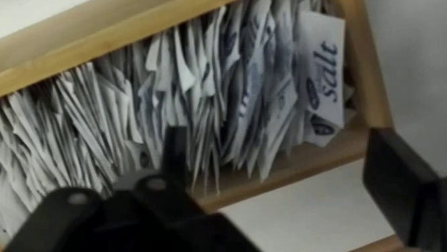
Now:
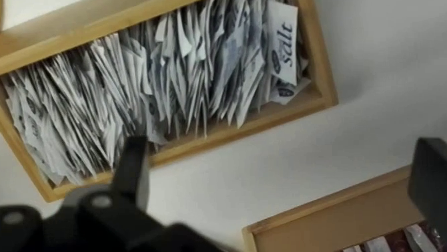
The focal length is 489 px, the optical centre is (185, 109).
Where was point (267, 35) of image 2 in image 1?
[299, 57]
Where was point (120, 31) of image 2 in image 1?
[96, 59]
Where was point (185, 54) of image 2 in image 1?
[187, 87]
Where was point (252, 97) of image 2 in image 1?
[281, 142]
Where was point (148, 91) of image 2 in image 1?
[137, 139]
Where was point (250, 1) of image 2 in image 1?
[275, 12]
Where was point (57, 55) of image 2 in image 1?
[14, 94]
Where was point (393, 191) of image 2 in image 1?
out of view
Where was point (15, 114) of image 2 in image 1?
out of view
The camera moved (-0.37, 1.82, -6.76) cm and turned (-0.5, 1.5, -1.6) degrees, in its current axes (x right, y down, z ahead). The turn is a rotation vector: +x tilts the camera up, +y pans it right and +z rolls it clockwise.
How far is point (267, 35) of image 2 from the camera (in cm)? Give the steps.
In image 1: (299, 57)
Lens distortion: small
Without the rotation = (299, 57) rotated by (0.5, -1.5, 1.6) degrees = (287, 56)
Shift in y = 56 - 35 = 21 px
Pixels from centre = 56 - 109 = -53 px
Depth = (focal length · move down - pixels from centre · move ahead) / shift = (489 · 1.82 - (-53) · (-6.76)) / 21 = (889.98 - 358.28) / 21 = 531.7 / 21 = 25.3 cm
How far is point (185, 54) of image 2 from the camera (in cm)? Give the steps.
In image 1: (187, 87)
Lens distortion: small
Without the rotation = (187, 87) rotated by (0.5, -1.5, 1.6) degrees = (175, 83)
Shift in y = 83 - 54 = 29 px
Pixels from centre = 83 - 109 = -26 px
Depth = (focal length · move down - pixels from centre · move ahead) / shift = (489 · 1.82 - (-26) · (-6.76)) / 29 = (889.98 - 175.76) / 29 = 714.22 / 29 = 24.6 cm
